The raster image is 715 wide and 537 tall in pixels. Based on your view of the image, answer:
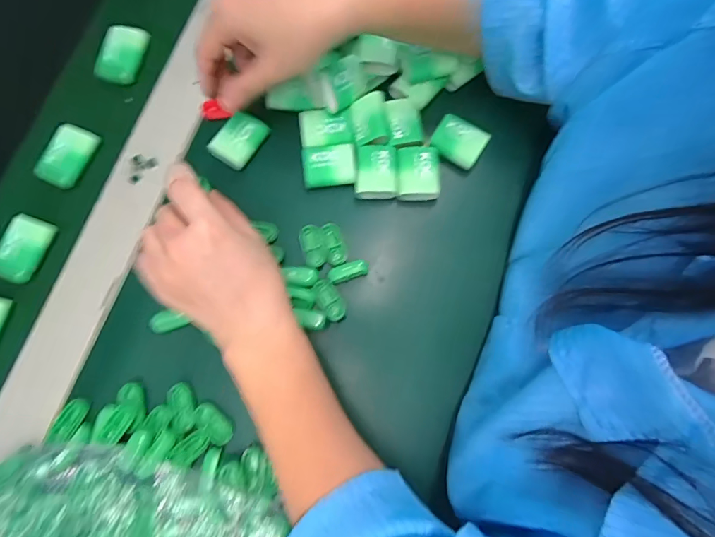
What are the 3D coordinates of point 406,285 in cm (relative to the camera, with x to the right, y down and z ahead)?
(4.2, 1.4, 35.4)

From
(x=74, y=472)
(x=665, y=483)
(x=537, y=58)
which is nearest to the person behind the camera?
(x=665, y=483)

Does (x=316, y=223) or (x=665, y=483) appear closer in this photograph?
(x=665, y=483)

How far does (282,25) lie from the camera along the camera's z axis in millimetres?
268

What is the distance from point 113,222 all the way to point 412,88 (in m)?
0.284

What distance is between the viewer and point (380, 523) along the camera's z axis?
22.3 centimetres

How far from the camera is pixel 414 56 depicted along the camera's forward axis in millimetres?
339

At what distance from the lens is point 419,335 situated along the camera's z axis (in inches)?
13.66

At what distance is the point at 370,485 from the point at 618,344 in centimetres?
15.9

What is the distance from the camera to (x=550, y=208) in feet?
0.946

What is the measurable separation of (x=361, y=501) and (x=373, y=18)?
305mm

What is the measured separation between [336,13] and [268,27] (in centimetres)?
4.6

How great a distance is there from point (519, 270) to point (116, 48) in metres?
0.406

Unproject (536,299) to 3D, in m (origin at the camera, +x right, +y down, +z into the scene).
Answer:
(0.125, 0.022, 0.285)

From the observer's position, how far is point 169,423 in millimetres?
299

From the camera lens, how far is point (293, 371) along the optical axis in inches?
10.28

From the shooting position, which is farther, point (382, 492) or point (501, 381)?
point (501, 381)

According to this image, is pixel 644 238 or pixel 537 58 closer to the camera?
pixel 644 238

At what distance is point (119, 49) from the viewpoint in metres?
0.369

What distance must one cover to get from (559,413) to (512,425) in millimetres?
30

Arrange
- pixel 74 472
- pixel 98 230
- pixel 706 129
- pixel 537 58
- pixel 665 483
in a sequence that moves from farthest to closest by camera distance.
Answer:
1. pixel 98 230
2. pixel 537 58
3. pixel 74 472
4. pixel 706 129
5. pixel 665 483

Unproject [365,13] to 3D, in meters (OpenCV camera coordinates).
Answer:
(0.005, -0.169, 0.269)

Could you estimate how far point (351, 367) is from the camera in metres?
0.339
